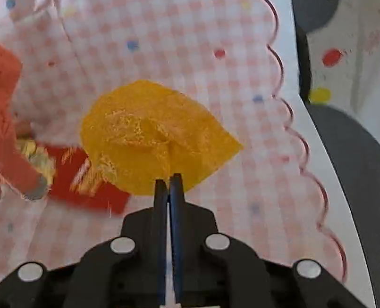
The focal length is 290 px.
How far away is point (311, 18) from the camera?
0.325m

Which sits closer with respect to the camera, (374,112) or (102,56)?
(102,56)

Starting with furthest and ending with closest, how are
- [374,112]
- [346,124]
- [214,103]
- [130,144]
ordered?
[374,112]
[214,103]
[346,124]
[130,144]

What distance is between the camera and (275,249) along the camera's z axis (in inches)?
9.19

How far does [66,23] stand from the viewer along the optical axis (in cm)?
33.5

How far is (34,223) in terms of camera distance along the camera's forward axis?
264 mm

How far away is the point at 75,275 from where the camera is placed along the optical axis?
0.066 meters

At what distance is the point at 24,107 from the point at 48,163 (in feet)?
0.545

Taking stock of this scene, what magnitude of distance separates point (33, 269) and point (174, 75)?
35.7cm

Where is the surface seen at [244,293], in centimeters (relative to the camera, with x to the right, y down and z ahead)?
(1.3, 3.4, 6.3)

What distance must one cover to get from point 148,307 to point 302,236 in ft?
0.662

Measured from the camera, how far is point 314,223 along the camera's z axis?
0.242 metres

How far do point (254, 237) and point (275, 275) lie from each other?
0.581ft

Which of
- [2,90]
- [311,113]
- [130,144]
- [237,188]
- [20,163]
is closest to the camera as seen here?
[130,144]

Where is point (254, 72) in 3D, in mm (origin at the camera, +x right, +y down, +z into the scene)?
(90, -109, 379)

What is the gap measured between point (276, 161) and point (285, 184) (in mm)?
34

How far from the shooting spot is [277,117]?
36.0 cm

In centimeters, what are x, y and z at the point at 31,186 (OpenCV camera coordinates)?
(-12.4, 3.0, 20.5)

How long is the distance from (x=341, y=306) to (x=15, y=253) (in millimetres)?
280

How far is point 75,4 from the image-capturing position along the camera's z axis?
1.043 feet

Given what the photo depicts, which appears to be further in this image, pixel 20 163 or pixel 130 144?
pixel 20 163

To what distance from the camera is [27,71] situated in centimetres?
37.1
